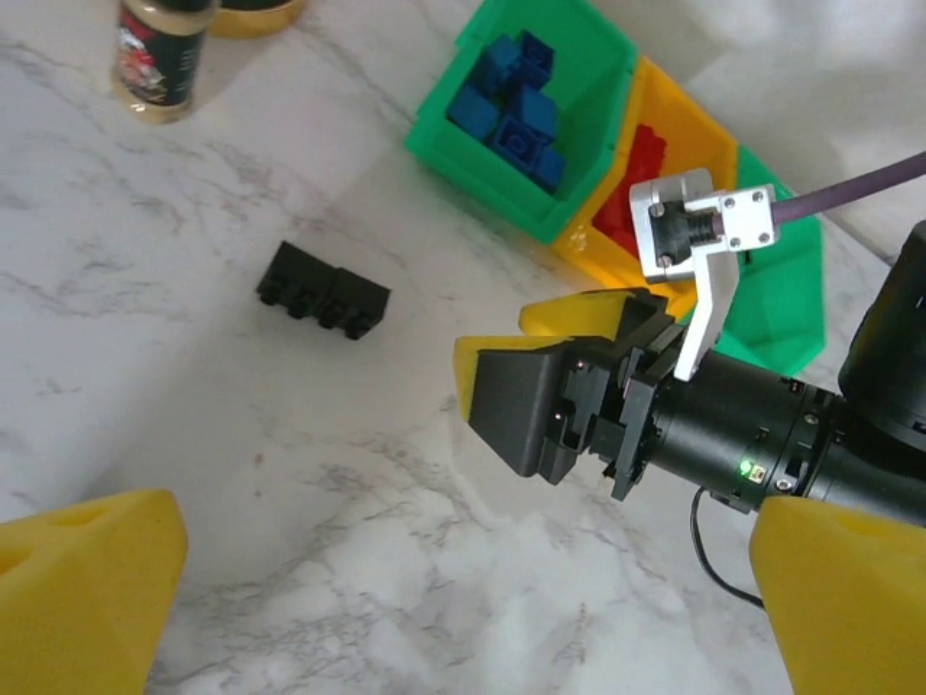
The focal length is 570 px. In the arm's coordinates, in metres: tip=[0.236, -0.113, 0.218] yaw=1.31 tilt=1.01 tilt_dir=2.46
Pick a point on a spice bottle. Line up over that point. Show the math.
Spice bottle: pixel (162, 32)
Spot straight below the gripper: (221, 543)
Gap right in the image ≈ -0.072 m
Gap up in the image ≈ 0.212 m
Image right, in the arm's axes = (cos(yaw), sin(yaw)) = (cos(1.31), sin(1.31)) = (0.258, 0.966)
Image up, in the arm's axes = (-sin(yaw), cos(yaw)) = (-0.966, 0.258)
Move = gap right × image right + gap up × image up = -0.072 × (0.258, 0.966) + 0.212 × (-0.966, 0.258) = (-0.223, -0.015) m
Goal = tip + move = (0.236, -0.113) + (-0.223, -0.015) = (0.013, -0.128) m
Distance to move = √((-0.223)² + (-0.015)²) = 0.224 m
Lined up already (within 0.02 m)? 0.224 ≥ 0.02, so no
